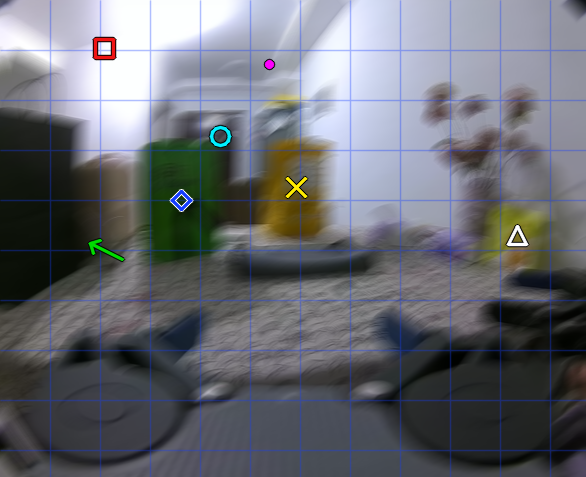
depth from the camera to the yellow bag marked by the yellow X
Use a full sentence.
Measured from the camera, the yellow bag marked by the yellow X is 32.2 inches away.

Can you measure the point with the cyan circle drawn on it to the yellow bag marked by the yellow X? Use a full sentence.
The vector from the point with the cyan circle drawn on it to the yellow bag marked by the yellow X has a length of 174.1 inches.

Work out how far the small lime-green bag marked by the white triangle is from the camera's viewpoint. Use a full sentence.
The small lime-green bag marked by the white triangle sits 21.9 inches from the camera.

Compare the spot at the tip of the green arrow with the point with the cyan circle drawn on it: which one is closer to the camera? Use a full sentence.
For the spot at the tip of the green arrow versus the point with the cyan circle drawn on it, closer to the camera is the spot at the tip of the green arrow.

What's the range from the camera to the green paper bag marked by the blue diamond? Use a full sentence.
The camera is separated from the green paper bag marked by the blue diamond by 22.4 inches.

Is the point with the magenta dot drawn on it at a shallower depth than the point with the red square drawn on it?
No

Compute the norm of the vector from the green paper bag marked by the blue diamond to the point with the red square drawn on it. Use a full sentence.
From the green paper bag marked by the blue diamond to the point with the red square drawn on it it is 134.0 inches.

